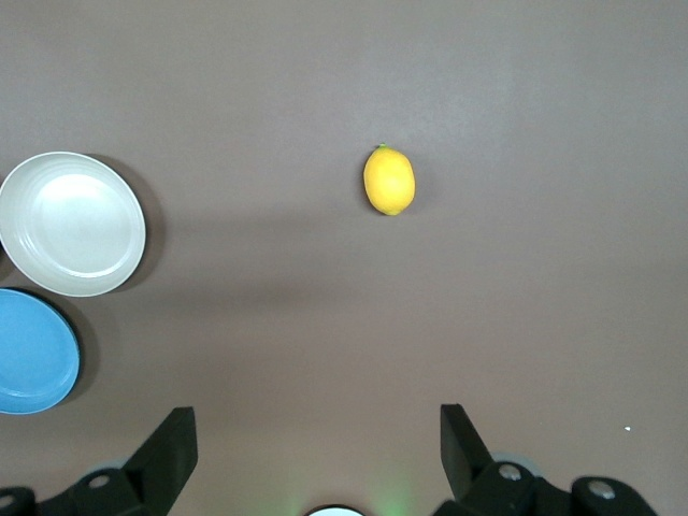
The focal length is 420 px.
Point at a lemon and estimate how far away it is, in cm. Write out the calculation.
Location: (388, 172)
Endpoints: (368, 160), (410, 202)
Span in pixels = sqrt((410 - 368)^2 + (202 - 160)^2) = 59 px
Real span: about 7.5 cm
Depth = focal length * real span / span in pixels = 420 * 7.5 / 59 = 53.4 cm
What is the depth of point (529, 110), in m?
0.545
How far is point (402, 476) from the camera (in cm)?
67.9
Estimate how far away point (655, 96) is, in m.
0.540
